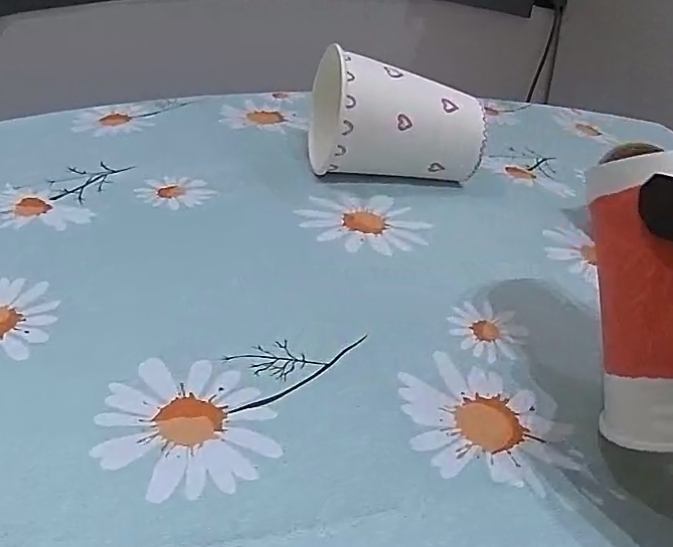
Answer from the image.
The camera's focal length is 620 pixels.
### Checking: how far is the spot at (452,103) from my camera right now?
34.2 cm

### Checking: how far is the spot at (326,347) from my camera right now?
23.3 cm

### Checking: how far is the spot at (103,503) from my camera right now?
16.2 cm

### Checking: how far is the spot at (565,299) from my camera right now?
28.9 cm

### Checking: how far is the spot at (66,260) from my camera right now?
26.2 cm

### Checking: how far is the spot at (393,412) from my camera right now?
21.0 cm

